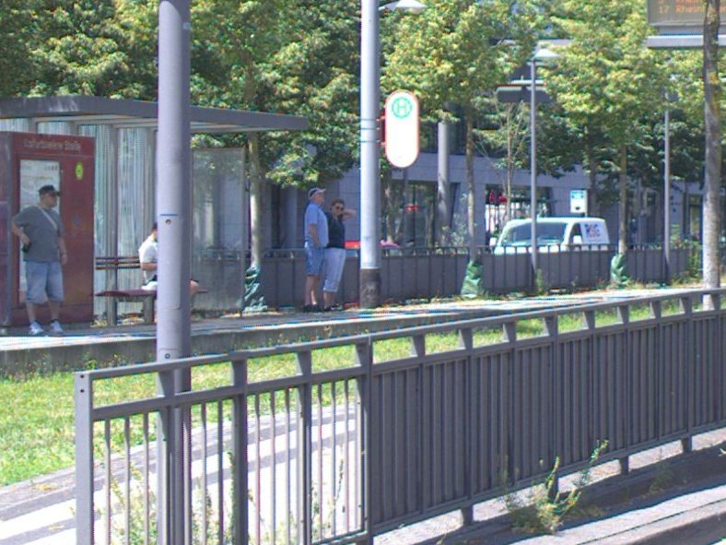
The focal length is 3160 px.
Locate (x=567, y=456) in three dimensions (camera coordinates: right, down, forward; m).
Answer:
(1.01, 0.91, 15.61)

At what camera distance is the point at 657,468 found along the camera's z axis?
1675 centimetres

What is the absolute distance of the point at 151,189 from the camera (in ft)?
131

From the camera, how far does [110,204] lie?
3846 centimetres

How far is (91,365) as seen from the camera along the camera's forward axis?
31525 millimetres

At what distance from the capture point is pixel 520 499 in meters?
15.0

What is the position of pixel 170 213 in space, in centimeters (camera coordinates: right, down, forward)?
(-230, -70, 3791)

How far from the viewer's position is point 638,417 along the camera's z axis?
54.3 ft

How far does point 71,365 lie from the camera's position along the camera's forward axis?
102 ft

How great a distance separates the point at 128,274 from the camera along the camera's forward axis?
127ft

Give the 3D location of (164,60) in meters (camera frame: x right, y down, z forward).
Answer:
(-4.08, -4.34, 64.98)

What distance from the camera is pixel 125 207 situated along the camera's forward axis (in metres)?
37.6
